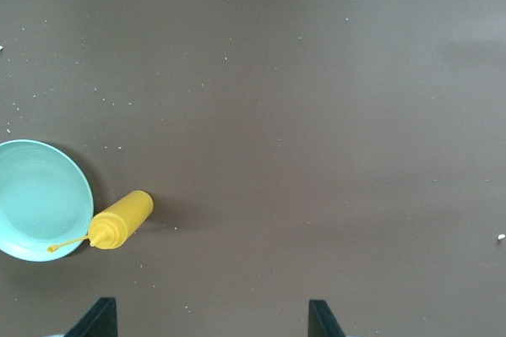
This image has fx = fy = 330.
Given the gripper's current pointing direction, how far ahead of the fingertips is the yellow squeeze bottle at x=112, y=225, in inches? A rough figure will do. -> 9
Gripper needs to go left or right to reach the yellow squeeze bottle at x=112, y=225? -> left
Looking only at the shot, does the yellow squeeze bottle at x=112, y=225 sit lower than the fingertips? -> no
